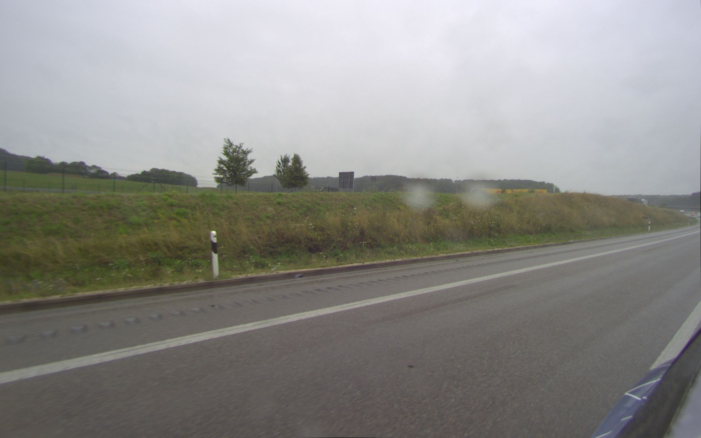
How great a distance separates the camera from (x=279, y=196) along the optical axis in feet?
51.1

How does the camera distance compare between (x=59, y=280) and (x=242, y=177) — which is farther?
(x=242, y=177)

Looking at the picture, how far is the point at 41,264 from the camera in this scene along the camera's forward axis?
8335mm

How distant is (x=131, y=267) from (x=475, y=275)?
869 cm

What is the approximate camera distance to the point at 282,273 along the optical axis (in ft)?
29.4

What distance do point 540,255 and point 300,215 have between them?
9573mm

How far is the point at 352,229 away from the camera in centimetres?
1567

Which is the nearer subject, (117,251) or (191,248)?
(117,251)

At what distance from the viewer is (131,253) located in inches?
378

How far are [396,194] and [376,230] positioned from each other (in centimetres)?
582

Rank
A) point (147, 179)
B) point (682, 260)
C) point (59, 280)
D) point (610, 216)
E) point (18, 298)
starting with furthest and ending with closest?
point (610, 216) > point (147, 179) > point (682, 260) > point (59, 280) > point (18, 298)

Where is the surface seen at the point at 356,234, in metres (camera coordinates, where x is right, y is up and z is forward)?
(0.44, -0.77, 14.92)

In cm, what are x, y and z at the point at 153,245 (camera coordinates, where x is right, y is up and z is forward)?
(-531, -82, 1000)

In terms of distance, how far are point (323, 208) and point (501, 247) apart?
840 centimetres

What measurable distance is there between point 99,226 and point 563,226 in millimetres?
32292

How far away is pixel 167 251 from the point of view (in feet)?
33.2

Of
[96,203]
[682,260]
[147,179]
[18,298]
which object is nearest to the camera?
[18,298]

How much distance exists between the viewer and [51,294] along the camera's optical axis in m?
6.51

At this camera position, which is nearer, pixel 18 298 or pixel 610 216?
pixel 18 298

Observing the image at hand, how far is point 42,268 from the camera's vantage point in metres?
8.25

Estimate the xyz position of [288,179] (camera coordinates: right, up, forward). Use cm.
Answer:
(-672, 399, 4234)

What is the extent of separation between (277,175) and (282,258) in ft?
132

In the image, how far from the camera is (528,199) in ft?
109
